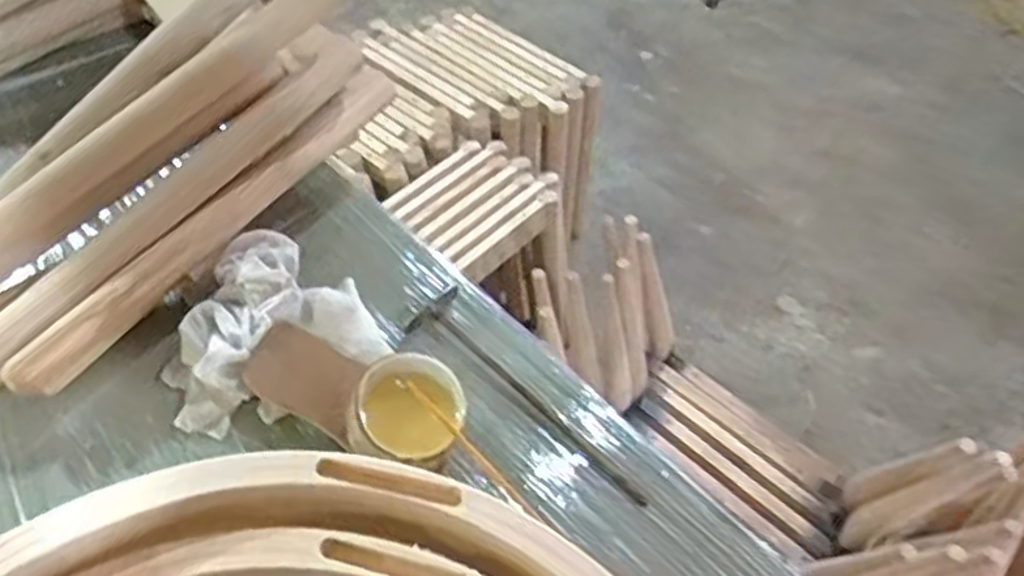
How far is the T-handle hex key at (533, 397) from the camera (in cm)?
63.7
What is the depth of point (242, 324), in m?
0.623
